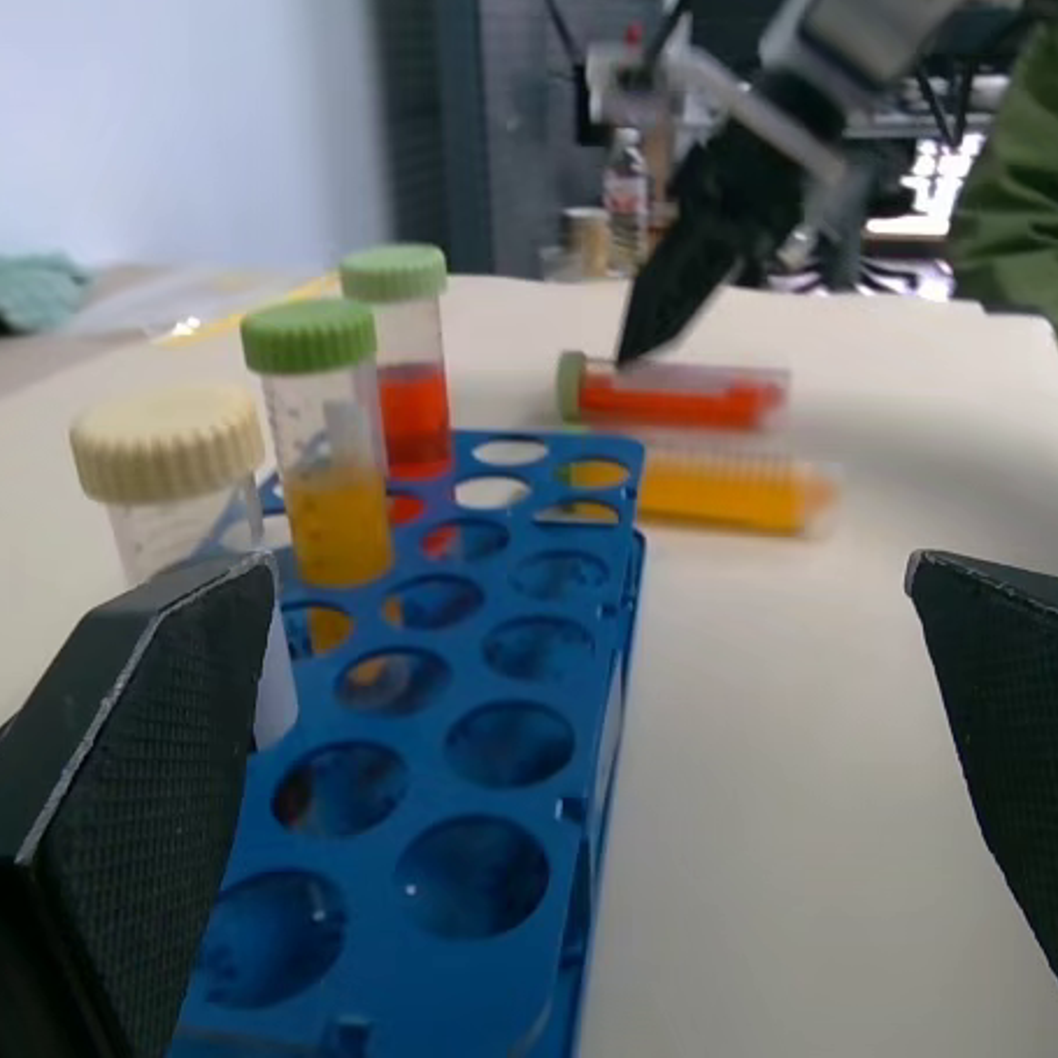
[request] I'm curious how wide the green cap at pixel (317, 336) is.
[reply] 3.2 centimetres.
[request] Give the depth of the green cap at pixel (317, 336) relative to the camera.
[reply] 21.9 centimetres.
